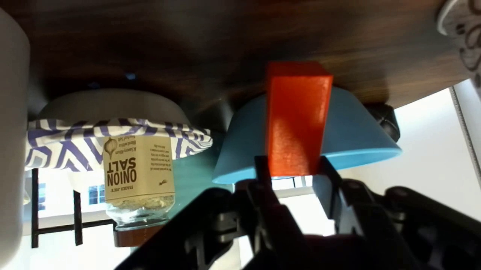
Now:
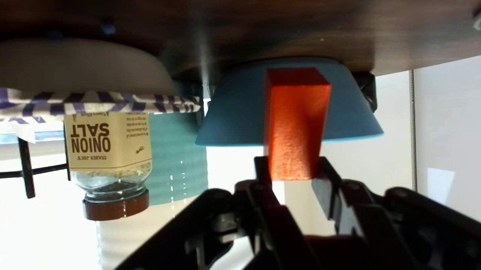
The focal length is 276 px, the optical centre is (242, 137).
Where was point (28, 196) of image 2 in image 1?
[77, 243]
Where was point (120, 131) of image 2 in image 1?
[144, 163]
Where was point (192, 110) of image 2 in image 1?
[202, 139]
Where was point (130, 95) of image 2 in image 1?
[143, 120]
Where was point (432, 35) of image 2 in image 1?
[413, 49]
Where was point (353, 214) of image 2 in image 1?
on the gripper
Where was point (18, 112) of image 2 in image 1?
[62, 136]
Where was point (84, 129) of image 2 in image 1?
[117, 165]
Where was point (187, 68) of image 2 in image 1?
[206, 114]
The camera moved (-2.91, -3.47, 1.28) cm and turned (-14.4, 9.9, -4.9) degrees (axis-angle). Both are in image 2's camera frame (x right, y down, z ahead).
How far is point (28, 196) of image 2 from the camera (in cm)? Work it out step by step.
Same point in image 1: (77, 243)
Lens distortion: small
Without the rotation = (77, 243) rotated by (14.4, -9.9, 4.9) degrees = (11, 160)
Shift in y = 160 - 196 = -36 px
Pixels from centre = 160 - 137 = 23 px
Depth = (focal length × move down - pixels from centre × move ahead) / shift = (276 × (-3.47) - 23 × 1.28) / (-36) = (-957.72 - 29.44) / (-36) = -987.16 / (-36) = 27.4 cm
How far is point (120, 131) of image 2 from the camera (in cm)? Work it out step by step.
Same point in image 1: (144, 163)
Lens distortion: small
Without the rotation = (144, 163) rotated by (14.4, -9.9, 4.9) degrees = (85, 81)
Shift in y = 81 - 131 = -50 px
Pixels from centre = 81 - 137 = -56 px
Depth = (focal length × move down - pixels from centre × move ahead) / shift = (276 × (-3.47) - (-56) × 1.28) / (-50) = (-957.72 - (-71.68)) / (-50) = -886.04 / (-50) = 17.7 cm
